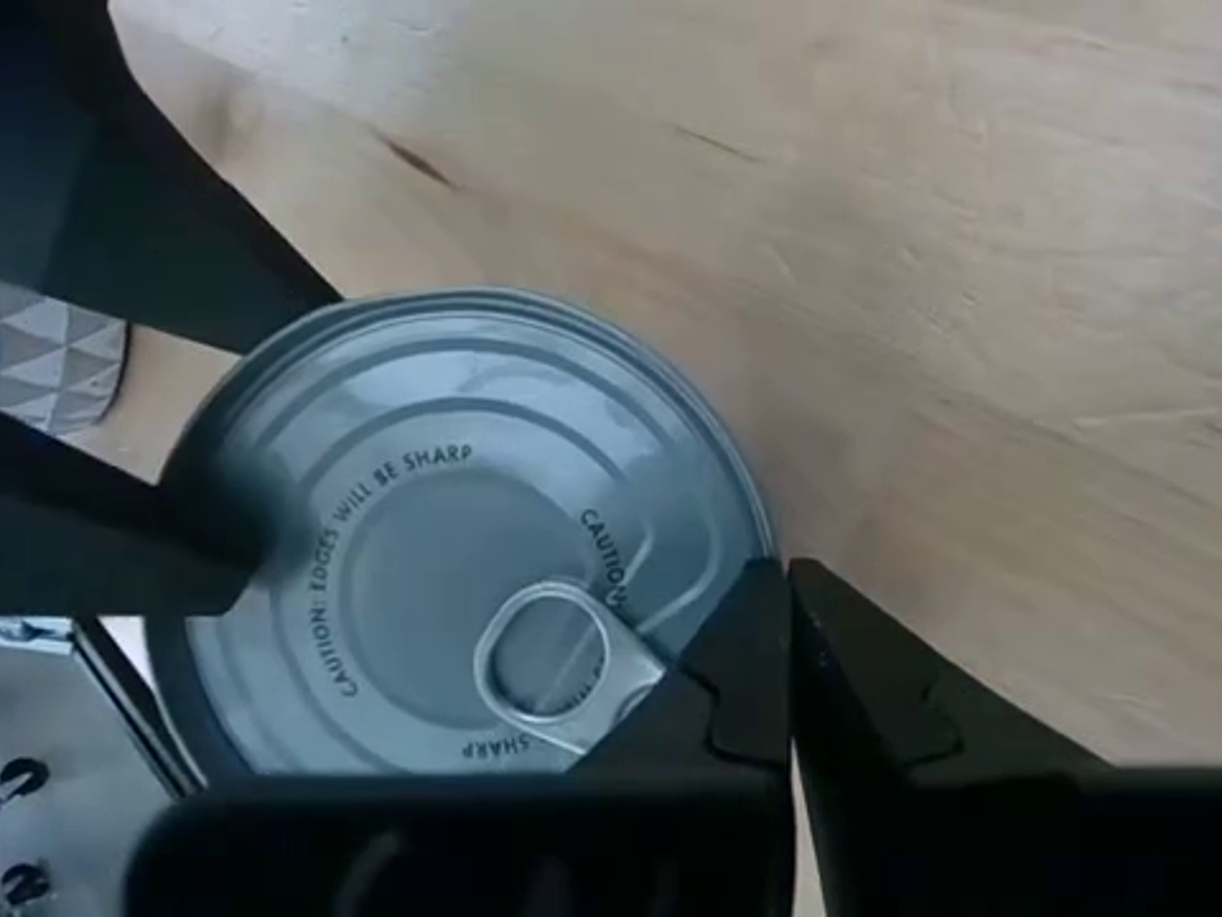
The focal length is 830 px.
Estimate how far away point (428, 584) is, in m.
0.11
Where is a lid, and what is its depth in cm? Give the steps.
Pixel: (459, 447)
Edge pixels: (265, 536), (767, 524)
Apparent size = sqrt((767 - 265)**2 + (536 - 524)**2) = 502 px
True size ~ 6.5 cm
Depth = focal length * true size / apparent size = 830 * 6.5 / 502 = 10.7 cm
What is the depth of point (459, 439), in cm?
10.6
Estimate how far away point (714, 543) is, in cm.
10.5
